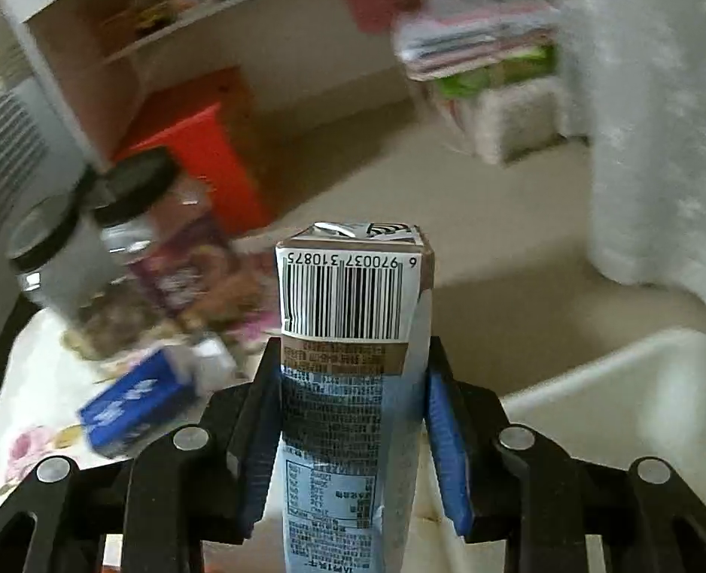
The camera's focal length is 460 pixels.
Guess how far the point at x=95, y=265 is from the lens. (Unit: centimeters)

39.5 centimeters

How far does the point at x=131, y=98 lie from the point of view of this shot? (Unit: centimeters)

97.1 centimeters

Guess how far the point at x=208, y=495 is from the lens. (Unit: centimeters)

7.0 centimeters

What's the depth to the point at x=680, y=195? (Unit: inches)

16.9 inches

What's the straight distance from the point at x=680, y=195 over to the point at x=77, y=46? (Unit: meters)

1.088 meters

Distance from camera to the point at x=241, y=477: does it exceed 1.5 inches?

yes

